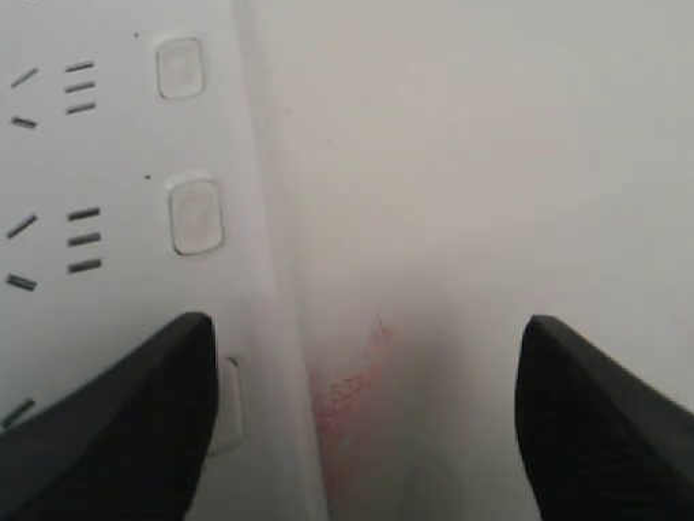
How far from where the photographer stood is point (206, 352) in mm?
114

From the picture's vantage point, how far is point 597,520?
0.088m

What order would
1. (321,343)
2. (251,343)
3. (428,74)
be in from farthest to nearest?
(428,74)
(321,343)
(251,343)

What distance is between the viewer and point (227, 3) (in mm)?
175

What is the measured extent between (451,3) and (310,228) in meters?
0.083

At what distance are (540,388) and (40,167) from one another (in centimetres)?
12.3

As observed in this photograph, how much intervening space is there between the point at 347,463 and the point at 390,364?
24 mm

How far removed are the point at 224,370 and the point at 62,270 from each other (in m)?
0.044

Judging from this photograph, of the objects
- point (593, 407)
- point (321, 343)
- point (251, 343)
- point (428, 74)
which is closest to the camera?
point (593, 407)

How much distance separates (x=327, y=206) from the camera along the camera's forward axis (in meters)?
0.181

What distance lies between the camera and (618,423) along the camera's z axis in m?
0.082

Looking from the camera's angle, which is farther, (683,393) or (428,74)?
(428,74)

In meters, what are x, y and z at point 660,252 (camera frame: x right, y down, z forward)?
(0.079, -0.002, 0.169)

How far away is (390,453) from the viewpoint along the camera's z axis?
159 mm

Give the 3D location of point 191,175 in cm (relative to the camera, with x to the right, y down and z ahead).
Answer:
(-3.6, -2.0, 15.7)

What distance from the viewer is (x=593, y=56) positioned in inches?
7.45

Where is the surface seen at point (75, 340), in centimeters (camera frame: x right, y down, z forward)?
(-5.7, 1.7, 14.6)

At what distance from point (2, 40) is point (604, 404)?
0.169m

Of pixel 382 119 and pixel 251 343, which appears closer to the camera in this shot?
pixel 251 343

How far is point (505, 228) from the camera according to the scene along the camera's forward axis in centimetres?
17.5

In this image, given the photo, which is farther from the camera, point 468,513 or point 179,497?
point 468,513

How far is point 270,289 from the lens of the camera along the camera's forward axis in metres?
0.148
